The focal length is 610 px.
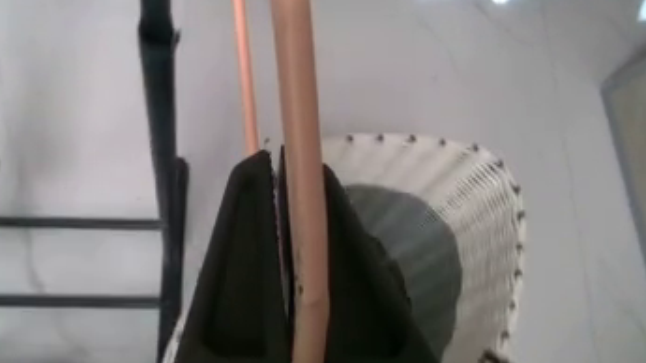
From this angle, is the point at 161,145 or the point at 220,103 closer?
the point at 161,145

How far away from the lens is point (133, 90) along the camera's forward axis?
45.90 inches

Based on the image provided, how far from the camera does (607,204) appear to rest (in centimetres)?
132.0

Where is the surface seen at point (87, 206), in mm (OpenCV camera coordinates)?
(-431, 47, 1068)

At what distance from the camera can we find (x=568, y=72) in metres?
1.409

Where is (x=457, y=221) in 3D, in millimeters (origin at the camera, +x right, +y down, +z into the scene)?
(180, 56, 864)

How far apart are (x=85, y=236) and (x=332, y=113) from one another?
1.779 ft

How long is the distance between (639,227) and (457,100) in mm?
434

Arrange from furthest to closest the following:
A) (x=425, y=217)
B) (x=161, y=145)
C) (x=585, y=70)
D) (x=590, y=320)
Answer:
(x=585, y=70) > (x=590, y=320) > (x=425, y=217) > (x=161, y=145)

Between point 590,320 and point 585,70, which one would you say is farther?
point 585,70

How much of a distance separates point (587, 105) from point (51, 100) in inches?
43.83

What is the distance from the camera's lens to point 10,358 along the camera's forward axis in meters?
0.954

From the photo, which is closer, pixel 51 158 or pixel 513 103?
pixel 51 158

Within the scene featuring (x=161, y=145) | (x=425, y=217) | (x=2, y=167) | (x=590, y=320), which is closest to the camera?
(x=161, y=145)

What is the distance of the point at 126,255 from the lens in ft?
3.465

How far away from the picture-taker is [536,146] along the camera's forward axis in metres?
1.325

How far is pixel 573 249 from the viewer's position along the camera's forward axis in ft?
4.143

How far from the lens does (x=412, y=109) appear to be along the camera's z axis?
1291 millimetres

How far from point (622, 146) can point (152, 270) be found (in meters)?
0.999

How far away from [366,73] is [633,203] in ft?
1.963

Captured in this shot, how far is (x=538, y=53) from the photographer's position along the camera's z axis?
4.619 ft

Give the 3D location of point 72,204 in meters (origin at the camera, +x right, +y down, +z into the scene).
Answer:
(-0.458, 0.044, 1.063)

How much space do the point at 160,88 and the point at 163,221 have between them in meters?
0.367
